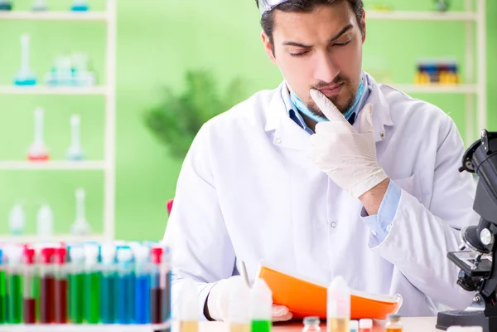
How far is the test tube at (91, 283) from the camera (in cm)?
154.3
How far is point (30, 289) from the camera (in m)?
1.542
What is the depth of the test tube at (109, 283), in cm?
154.3
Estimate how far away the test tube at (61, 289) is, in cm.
154.2
